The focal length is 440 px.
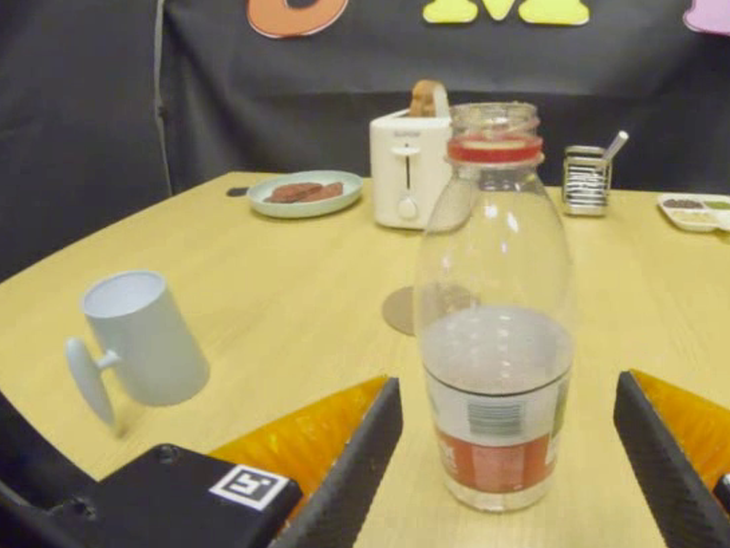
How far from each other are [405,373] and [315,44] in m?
0.841

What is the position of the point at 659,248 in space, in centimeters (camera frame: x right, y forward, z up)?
(36.0, 45.4, 2.7)

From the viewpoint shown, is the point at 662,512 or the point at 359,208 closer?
the point at 662,512

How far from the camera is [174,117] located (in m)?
1.066

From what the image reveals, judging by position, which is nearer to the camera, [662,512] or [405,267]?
[662,512]

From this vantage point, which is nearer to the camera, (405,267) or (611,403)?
(611,403)

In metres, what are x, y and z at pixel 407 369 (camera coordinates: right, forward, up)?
(0.030, 0.345, -0.087)

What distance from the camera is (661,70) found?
0.613 m

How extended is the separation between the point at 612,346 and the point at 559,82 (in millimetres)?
642

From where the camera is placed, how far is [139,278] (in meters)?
0.351

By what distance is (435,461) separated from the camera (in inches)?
10.15

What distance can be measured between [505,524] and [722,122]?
90.9 cm

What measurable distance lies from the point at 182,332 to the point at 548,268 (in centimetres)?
30.0

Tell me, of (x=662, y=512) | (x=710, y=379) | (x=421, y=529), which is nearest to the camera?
(x=662, y=512)

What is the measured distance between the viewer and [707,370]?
10.42 inches

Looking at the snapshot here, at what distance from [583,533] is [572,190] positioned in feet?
1.813

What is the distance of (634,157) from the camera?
2.343 feet

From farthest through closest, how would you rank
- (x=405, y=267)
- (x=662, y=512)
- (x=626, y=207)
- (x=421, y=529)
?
(x=626, y=207) > (x=405, y=267) > (x=421, y=529) > (x=662, y=512)

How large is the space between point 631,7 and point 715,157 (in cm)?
40.6

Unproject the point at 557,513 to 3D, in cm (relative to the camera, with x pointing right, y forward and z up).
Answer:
(9.3, 20.0, -16.4)

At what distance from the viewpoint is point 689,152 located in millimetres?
667

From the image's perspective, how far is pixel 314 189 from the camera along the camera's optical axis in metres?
0.753

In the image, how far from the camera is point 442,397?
16.8 cm
